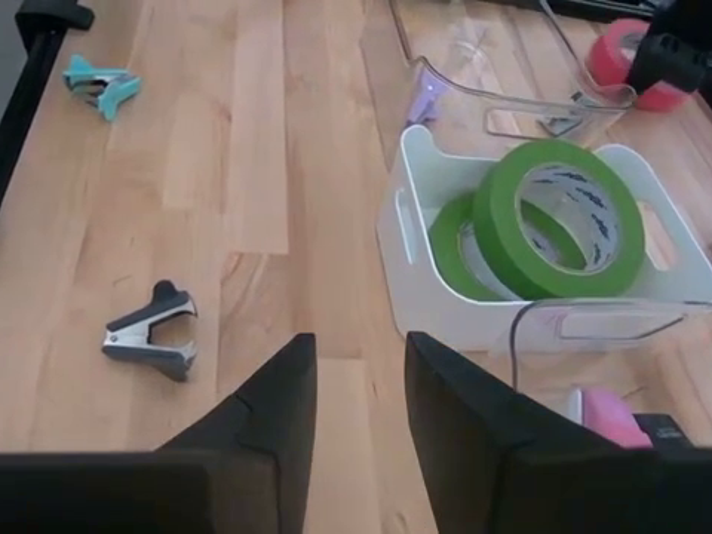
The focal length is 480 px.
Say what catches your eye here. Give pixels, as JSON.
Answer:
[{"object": "bin", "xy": [442, 282]}]

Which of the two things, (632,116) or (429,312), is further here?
(632,116)

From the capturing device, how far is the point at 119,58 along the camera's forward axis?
41.2 centimetres

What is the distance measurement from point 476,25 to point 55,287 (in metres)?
0.547

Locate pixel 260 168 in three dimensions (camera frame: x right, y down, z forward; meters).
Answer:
(-0.077, -0.079, 0.382)

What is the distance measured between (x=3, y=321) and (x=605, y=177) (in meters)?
0.395

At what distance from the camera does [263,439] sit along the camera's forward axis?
59mm

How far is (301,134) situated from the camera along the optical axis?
41.5 cm

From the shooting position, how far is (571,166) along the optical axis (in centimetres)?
34.1

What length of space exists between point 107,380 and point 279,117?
26.0 cm

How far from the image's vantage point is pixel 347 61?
489 mm

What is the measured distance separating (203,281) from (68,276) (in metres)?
0.084

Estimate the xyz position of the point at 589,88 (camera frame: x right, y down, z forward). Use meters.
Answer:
(0.270, -0.207, 0.579)

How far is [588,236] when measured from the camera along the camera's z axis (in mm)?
367

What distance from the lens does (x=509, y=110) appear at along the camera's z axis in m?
0.508

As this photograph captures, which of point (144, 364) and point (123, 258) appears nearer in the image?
point (144, 364)

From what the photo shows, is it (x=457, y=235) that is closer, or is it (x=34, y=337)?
(x=34, y=337)

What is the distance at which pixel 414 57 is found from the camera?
52.4 cm
